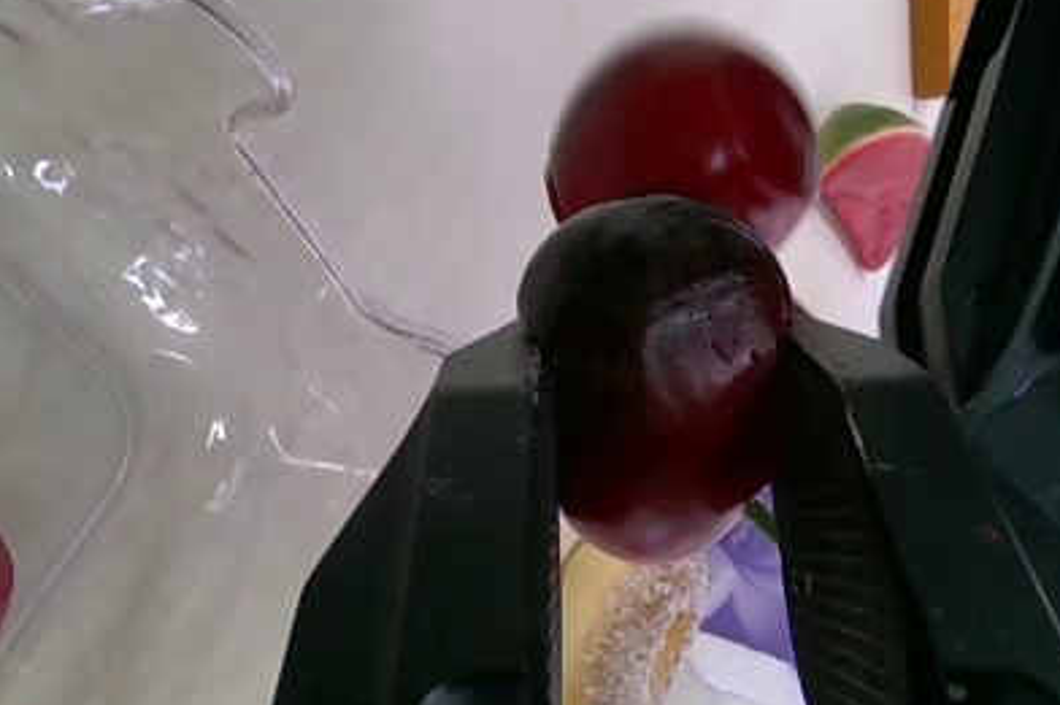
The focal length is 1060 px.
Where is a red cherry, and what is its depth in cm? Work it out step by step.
Pixel: (688, 114)
Opposite edges: (564, 116), (814, 148)
Size in the image = sqrt((814 - 564)**2 + (148 - 116)**2) = 252 px
True size ~ 3.0 cm
Depth = focal length * true size / size in the image = 1060 * 3.0 / 252 = 12.6 cm
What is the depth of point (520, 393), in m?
0.078
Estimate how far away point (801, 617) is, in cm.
8.4
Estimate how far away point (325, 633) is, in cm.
6.2
